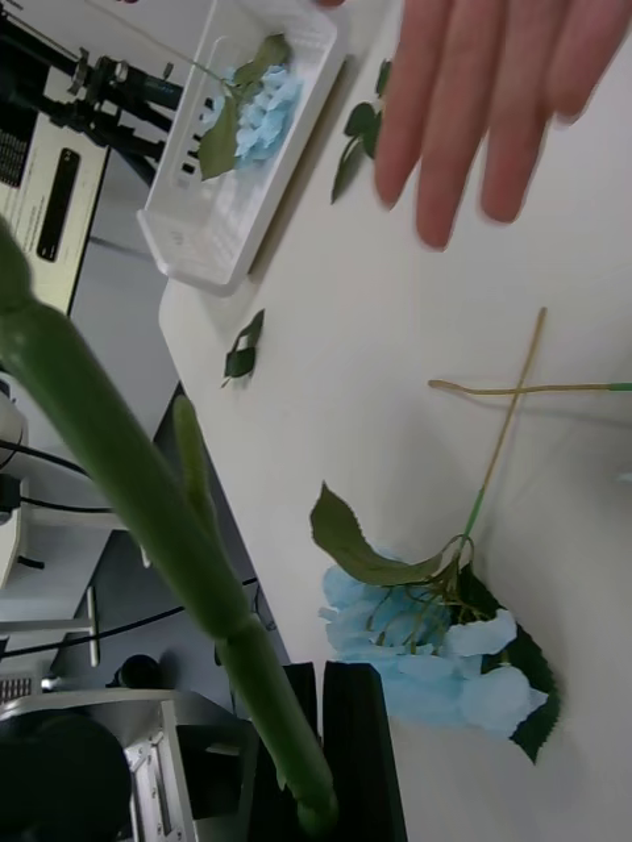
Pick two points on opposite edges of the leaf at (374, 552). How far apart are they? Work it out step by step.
Real size ≈ 8.4 cm
Edge pixels: (311, 514), (421, 581)
Apparent size = √((421 − 311)² + (581 − 514)²) = 129 px
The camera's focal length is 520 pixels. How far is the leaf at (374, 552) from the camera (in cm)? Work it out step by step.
Depth = focal length × real size ÷ apparent size = 520 × 8.4 ÷ 129 = 33.9 cm
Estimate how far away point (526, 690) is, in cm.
28.1
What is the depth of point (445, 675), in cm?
28.4
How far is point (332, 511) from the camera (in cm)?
35.6
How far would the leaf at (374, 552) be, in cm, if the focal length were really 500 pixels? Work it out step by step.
Depth = focal length × real size ÷ apparent size = 500 × 8.4 ÷ 129 = 32.6 cm
